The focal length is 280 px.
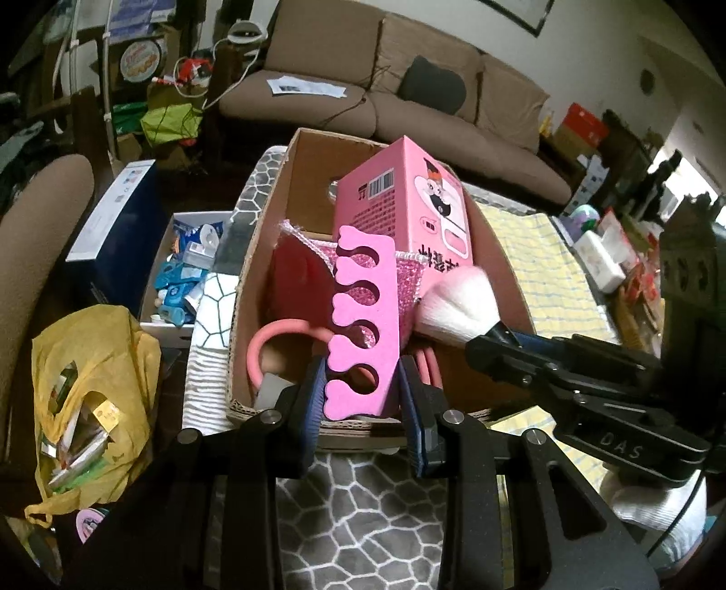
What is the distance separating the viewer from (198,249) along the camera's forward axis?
0.621 metres

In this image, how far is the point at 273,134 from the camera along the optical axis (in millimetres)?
900

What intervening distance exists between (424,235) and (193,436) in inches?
7.49

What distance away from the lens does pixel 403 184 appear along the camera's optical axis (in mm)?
208

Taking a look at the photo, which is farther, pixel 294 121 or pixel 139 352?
pixel 294 121

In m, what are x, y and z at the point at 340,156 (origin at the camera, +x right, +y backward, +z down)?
(-0.024, -0.299, -0.159)

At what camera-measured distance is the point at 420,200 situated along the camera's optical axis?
211 millimetres

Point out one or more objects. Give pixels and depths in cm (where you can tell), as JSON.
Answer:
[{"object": "yellow plastic bag", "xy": [91, 386]}, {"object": "open cardboard box", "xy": [282, 200]}, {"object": "glittery pink pouch", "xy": [404, 282]}, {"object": "brown sofa", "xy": [385, 112], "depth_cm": 96.0}, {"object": "grey hexagon-patterned cloth", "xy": [363, 522], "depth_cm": 18.9}, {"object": "pink ring-shaped cord", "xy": [272, 341]}]

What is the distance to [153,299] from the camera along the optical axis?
574 millimetres

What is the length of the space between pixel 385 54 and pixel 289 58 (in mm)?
501

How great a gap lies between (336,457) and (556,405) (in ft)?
0.654

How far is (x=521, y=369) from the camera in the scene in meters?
0.115

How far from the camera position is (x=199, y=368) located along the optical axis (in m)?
0.235

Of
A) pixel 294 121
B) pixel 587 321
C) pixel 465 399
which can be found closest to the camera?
pixel 465 399

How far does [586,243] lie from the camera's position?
599 millimetres

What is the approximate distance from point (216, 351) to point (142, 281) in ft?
1.875

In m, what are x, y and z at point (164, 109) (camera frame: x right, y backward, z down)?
(-0.810, -0.748, -0.753)

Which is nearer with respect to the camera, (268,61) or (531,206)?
(268,61)
